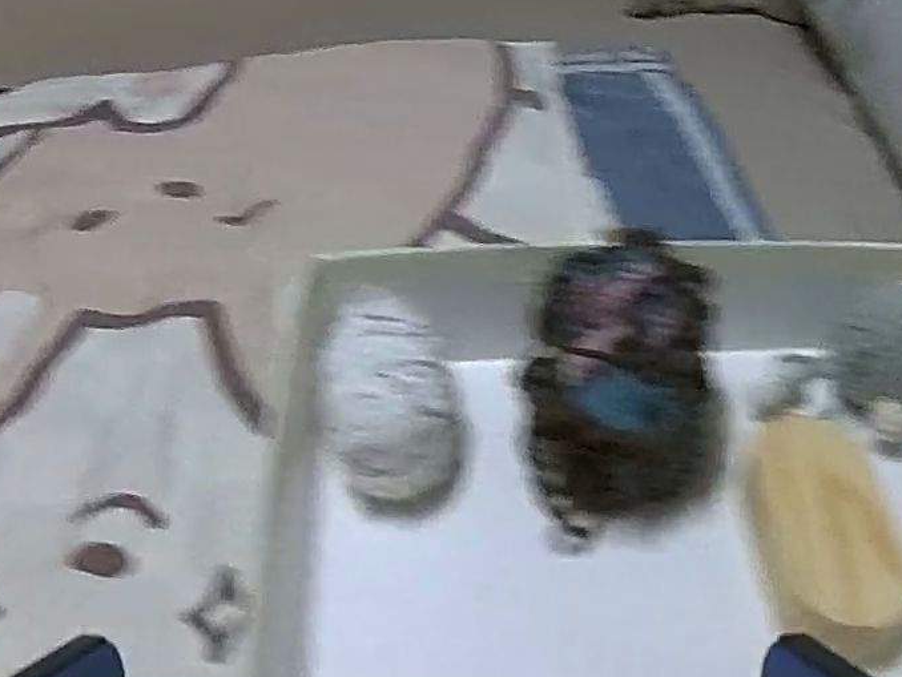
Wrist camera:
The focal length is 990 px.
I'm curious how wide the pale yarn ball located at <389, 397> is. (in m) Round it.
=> 0.05 m
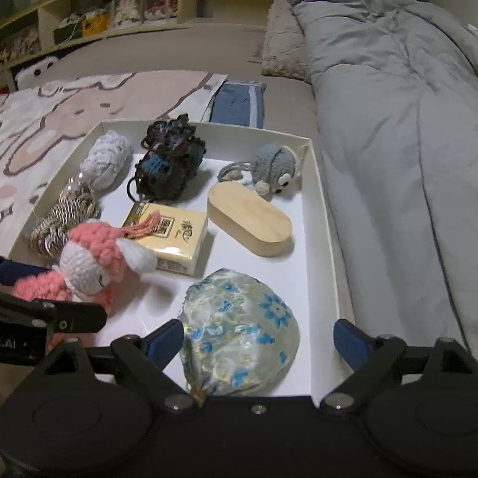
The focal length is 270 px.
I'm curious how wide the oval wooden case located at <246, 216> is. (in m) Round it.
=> 0.05 m
